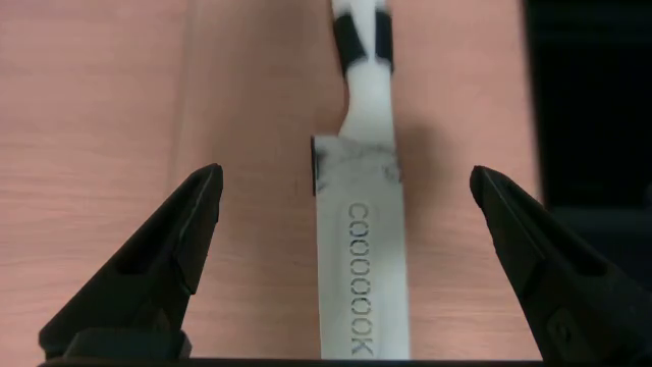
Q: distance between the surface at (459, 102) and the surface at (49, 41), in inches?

9.6

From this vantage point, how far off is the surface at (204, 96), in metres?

0.188

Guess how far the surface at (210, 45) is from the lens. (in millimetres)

195

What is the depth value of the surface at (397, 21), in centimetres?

19.7

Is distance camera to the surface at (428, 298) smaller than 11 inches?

Yes.

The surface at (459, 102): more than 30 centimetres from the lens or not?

No.

